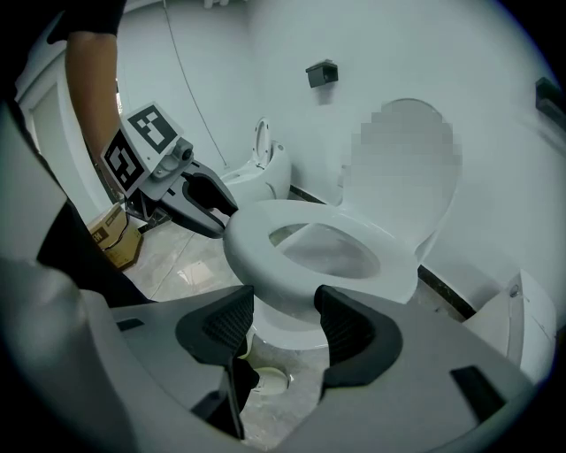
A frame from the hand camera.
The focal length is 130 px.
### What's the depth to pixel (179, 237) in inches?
45.1 in

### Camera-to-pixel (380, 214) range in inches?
15.4 in

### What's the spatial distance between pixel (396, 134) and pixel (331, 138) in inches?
24.1 in

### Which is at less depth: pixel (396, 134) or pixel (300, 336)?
pixel (300, 336)

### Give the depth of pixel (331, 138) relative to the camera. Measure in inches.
31.5 in

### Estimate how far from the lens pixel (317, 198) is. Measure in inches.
47.5 in

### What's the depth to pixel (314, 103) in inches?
29.7 in

